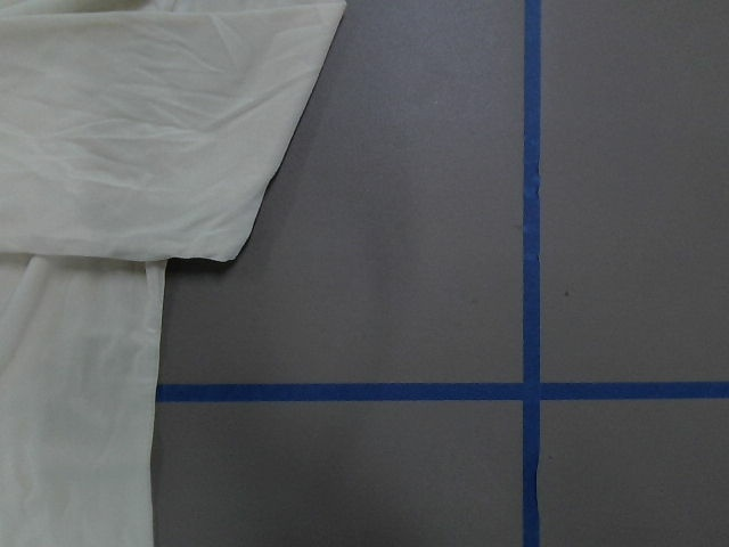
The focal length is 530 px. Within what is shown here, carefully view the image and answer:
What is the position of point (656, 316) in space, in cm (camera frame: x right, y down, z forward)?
(17.2, 2.6, 31.2)

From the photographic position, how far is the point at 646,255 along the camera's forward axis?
0.313 meters

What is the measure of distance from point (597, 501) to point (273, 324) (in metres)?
0.213

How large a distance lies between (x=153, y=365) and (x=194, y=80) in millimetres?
161

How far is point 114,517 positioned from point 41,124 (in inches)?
8.68

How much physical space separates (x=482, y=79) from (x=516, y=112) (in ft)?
0.092

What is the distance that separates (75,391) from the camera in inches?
11.25

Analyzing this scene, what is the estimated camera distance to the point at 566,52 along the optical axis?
31.6 cm

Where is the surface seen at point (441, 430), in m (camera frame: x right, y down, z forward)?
(0.043, 0.091, 0.301)

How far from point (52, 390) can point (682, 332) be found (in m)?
0.360

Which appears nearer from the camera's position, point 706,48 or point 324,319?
point 324,319

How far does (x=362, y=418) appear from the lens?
29.9 centimetres

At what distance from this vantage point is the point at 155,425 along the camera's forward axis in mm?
292

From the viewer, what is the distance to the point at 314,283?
0.301 metres

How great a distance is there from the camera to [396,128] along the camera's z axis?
307 mm

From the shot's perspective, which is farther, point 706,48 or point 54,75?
point 706,48

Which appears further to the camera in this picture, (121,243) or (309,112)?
(309,112)

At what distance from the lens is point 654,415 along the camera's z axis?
0.309 metres

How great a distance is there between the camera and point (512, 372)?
305mm

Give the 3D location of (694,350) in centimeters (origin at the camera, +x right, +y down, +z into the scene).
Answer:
(19.5, 4.7, 31.2)

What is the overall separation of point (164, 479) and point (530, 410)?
0.687ft
